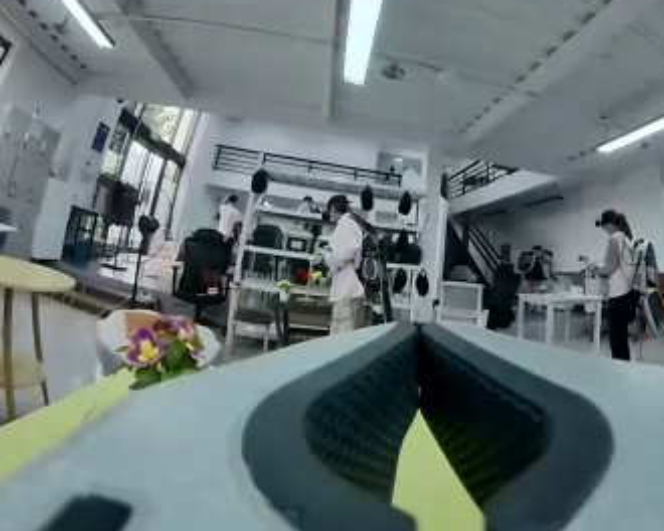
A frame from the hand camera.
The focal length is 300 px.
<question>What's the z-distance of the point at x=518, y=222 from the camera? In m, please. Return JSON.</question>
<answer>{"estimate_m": 4.82}</answer>
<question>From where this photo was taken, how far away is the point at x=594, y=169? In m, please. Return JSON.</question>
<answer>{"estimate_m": 3.42}</answer>
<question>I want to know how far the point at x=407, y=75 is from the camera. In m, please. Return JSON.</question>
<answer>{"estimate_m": 2.56}</answer>
